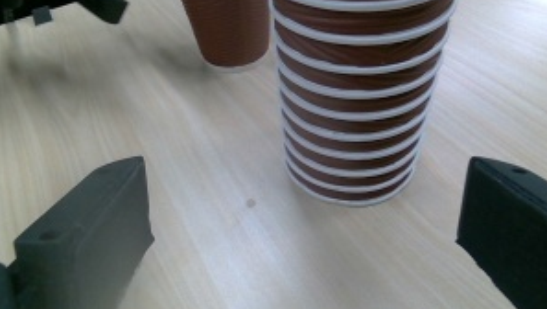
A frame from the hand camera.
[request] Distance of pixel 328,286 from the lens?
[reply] Approx. 21.0 cm.
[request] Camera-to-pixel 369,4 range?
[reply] Approx. 15.2 cm.
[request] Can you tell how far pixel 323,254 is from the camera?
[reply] Approx. 22.3 cm.
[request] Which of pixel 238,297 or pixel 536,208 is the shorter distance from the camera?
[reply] Pixel 536,208.
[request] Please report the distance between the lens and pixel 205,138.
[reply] Approx. 29.8 cm.
